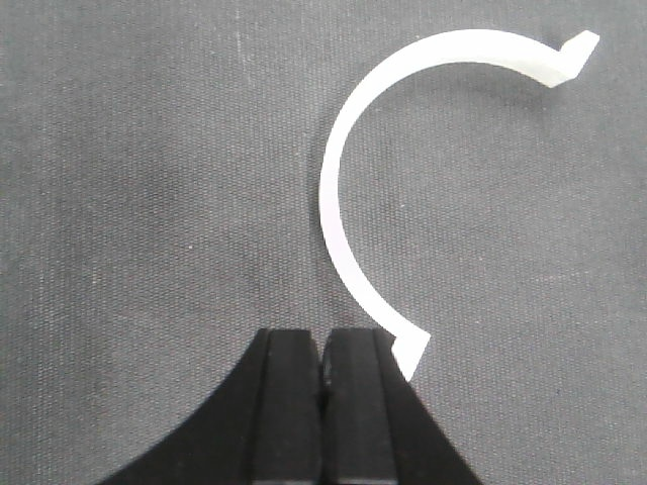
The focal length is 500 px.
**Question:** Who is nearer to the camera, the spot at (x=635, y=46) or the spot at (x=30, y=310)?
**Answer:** The spot at (x=635, y=46) and the spot at (x=30, y=310) differ in depth, and the closer of them is the spot at (x=30, y=310).

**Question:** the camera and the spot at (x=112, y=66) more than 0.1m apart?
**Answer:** Yes.

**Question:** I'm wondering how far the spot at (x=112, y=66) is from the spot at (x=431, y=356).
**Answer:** The estimated distance from the spot at (x=112, y=66) to the spot at (x=431, y=356) is 0.212m.

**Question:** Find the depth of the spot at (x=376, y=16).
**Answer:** Along the camera's viewing axis, the spot at (x=376, y=16) is 0.260m out.

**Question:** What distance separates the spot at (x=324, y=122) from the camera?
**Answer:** The depth of the spot at (x=324, y=122) is 0.252m.

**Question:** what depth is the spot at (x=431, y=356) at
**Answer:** Looking through the camera, the spot at (x=431, y=356) is about 0.246m away.

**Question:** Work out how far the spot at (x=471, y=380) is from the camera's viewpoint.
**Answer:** From where the picture was taken, the spot at (x=471, y=380) is about 0.246m away.

